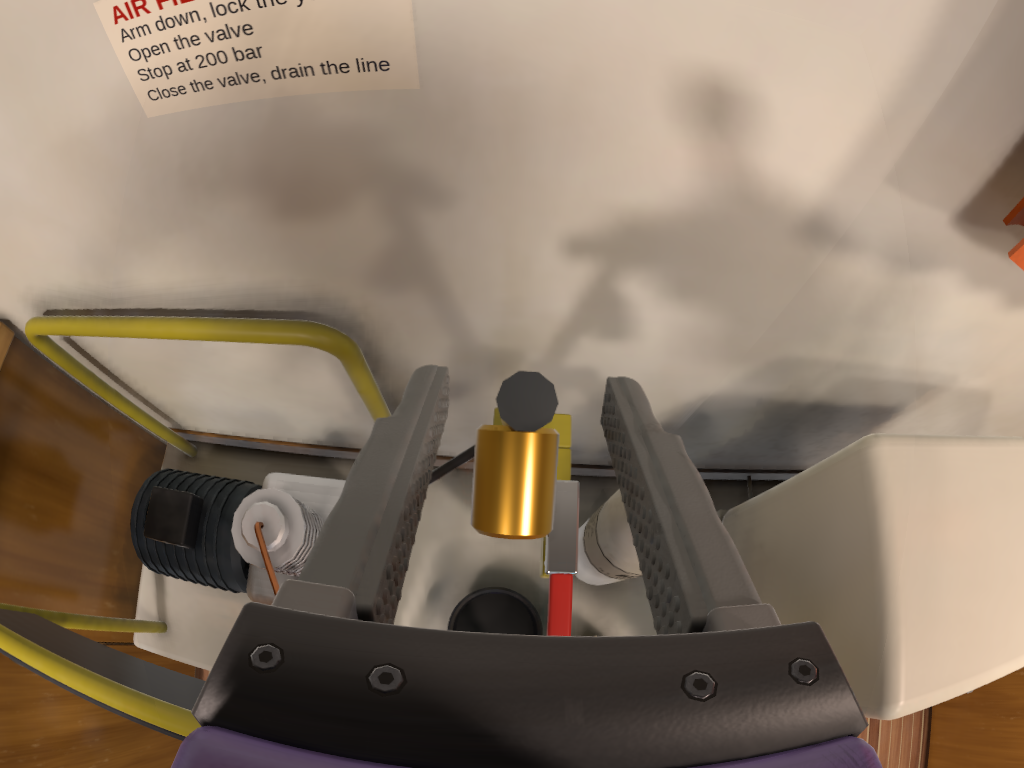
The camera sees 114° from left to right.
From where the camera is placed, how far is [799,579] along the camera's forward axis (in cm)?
45.1

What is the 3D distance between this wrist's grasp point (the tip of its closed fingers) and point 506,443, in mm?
42

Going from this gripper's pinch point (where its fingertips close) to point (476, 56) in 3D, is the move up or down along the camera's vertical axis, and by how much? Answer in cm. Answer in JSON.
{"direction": "up", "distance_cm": 17.5}

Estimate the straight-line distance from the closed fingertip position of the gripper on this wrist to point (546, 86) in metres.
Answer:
0.184

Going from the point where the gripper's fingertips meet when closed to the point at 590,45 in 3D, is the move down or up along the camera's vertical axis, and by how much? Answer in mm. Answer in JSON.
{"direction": "up", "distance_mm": 176}

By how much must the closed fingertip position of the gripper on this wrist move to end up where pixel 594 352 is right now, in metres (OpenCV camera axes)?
(0.079, -0.035, 0.348)

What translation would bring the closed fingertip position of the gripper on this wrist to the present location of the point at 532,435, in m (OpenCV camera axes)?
(0.003, 0.017, 0.036)

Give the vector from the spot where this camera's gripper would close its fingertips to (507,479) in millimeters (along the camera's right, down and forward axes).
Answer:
(-7, 35, 34)

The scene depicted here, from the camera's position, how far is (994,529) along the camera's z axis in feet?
1.087

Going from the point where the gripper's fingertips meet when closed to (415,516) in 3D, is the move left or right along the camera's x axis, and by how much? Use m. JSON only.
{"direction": "left", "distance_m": 0.026}

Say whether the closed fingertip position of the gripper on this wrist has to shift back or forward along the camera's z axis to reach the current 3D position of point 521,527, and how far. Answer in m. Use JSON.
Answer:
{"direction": "forward", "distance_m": 0.033}

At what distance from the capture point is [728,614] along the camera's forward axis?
0.237ft

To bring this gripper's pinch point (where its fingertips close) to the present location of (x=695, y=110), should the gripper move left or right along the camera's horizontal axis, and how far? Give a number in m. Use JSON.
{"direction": "right", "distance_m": 0.099}

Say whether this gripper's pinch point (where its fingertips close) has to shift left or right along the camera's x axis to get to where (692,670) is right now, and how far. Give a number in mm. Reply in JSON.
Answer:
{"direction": "right", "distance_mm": 17}

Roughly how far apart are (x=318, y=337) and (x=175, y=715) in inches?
13.97

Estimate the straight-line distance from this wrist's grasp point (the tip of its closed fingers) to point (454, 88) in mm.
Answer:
189

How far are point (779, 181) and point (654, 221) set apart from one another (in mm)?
93

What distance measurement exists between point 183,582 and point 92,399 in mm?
381

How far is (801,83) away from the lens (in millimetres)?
220

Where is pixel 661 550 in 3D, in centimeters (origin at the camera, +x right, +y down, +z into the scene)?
(2.9, 3.3, 9.5)
